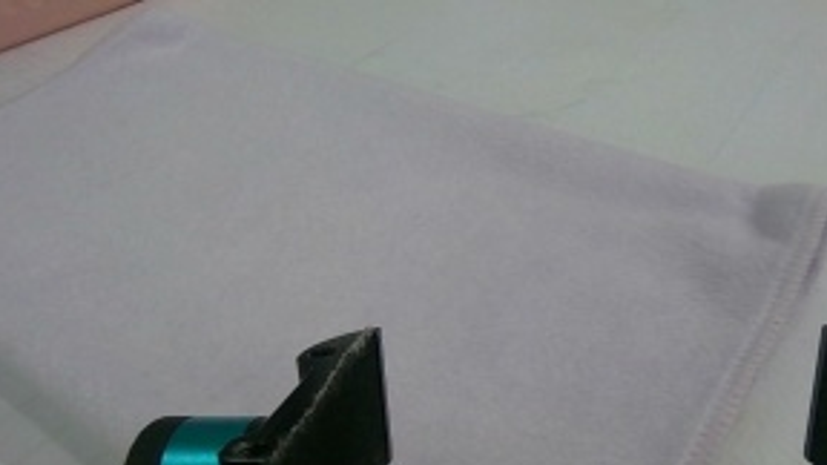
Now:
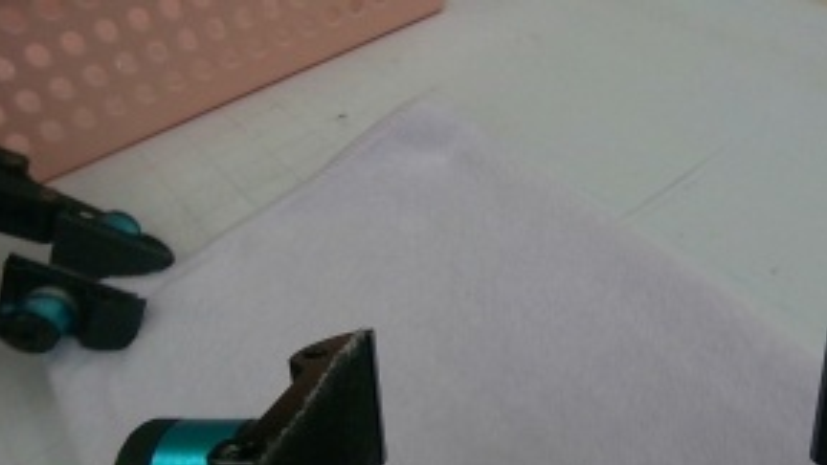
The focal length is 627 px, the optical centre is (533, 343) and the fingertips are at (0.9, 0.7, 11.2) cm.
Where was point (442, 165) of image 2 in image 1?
[177, 52]
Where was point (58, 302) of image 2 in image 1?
out of view
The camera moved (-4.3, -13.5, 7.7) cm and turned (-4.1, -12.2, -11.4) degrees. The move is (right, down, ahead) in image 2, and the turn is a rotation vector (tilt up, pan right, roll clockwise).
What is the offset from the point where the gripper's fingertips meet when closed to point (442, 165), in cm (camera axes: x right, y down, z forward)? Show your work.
In image 1: (177, 52)
Lens distortion: small
Corrected for the turn = (177, 52) rotated by (4.1, 12.2, 11.4) degrees = (390, -27)
Parallax in y = -27 - 165 = -192 px
Pixels from centre = -27 - 343 = -370 px
Depth = (focal length * move down - pixels from centre * move ahead) / parallax = (627 * (-13.5) - (-370) * 7.7) / (-192) = (-8464.5 - (-2849)) / (-192) = -5615.5 / (-192) = 29.2 cm
Right of the camera = (x - centre x) * depth / focal length = (442 - 533) * 29.2 / 627 = -4.2 cm
Down from the camera = (y - centre y) * depth / focal length = (165 - 343) * 29.2 / 627 = -8.3 cm
From the fingertips = (right, down, depth) - fingertips = (-4.2, -8.3, 29.2) - (0.9, 0.7, 11.2) = (-5.1, -9.0, 18.0) cm
Between the fingers? no
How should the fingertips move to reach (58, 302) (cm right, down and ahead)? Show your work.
In image 1: out of view, so can't triangulate
Depth by eye: about 20.6 cm
Right of the camera: about -15.8 cm
Down from the camera: about -1.4 cm
From the fingertips = (right, down, depth) - fingertips = (-15.8, -1.4, 20.6) - (0.9, 0.7, 11.2) = (-16.7, -2.1, 9.4) cm
Between the fingers? no
